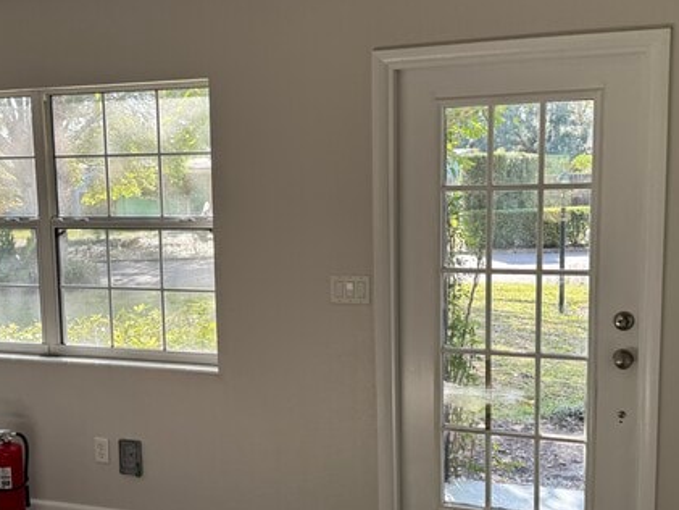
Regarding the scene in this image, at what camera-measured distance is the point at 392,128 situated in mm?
3190

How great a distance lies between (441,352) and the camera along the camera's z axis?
10.7 feet

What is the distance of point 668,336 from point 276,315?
1443 millimetres

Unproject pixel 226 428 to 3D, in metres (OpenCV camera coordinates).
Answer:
(-0.48, 0.74, 3.50)

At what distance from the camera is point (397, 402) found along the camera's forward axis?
3.31 metres

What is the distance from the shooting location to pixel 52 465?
12.3 feet

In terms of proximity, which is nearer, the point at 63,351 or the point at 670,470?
the point at 670,470

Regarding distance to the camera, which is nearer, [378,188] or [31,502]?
[378,188]

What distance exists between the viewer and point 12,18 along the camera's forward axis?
11.8ft

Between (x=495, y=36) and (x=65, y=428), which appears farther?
(x=65, y=428)

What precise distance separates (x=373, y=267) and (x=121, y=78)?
134 cm

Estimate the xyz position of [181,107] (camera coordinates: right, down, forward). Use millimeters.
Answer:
(-673, -625, 3526)

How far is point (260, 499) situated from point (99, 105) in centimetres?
184

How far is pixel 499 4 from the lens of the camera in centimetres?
306

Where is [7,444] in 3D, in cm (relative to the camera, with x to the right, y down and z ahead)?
(-147, 84, 356)

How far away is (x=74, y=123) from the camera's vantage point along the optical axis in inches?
145

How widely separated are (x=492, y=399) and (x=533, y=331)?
0.30m

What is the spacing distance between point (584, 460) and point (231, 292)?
4.95ft

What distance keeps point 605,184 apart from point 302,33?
49.3 inches

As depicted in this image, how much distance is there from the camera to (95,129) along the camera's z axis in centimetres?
365

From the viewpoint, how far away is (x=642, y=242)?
301cm
